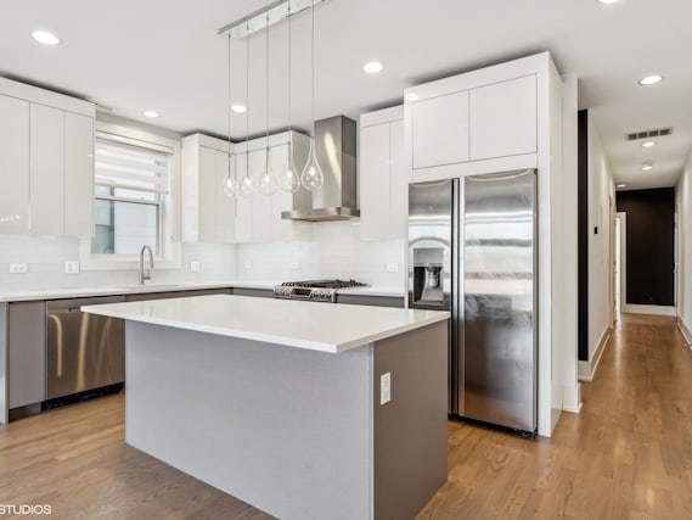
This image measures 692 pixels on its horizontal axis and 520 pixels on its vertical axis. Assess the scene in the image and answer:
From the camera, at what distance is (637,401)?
12.2 feet

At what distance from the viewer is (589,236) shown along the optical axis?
4.20m

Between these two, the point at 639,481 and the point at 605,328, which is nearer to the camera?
the point at 639,481

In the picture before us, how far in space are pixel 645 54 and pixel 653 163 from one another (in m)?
4.44

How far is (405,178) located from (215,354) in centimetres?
204

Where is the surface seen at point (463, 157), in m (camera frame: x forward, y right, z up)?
(3.26, 0.86, 0.75)

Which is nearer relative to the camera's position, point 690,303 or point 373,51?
point 373,51

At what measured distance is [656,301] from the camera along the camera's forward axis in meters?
9.05

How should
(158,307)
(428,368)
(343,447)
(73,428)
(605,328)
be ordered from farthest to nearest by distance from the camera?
(605,328) → (73,428) → (158,307) → (428,368) → (343,447)

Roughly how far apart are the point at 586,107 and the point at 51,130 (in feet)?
15.6

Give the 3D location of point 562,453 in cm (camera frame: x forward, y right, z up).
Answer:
(273, 132, -118)

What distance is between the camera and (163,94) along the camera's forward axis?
3838 mm

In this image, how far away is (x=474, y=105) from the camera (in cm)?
321

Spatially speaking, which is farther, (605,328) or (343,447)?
(605,328)

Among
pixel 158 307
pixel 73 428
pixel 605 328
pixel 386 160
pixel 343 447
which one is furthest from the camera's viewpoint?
pixel 605 328

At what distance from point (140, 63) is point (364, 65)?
1.64 metres

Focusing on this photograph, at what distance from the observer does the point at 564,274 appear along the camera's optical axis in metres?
3.52

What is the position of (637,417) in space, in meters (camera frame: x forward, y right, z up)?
(3.36, 2.19, -1.18)

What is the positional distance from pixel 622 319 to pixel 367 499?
834cm

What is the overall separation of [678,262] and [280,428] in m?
8.71

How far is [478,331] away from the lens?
3.11 m

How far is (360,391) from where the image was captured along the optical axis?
1.82 metres

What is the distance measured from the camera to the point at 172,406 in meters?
2.59
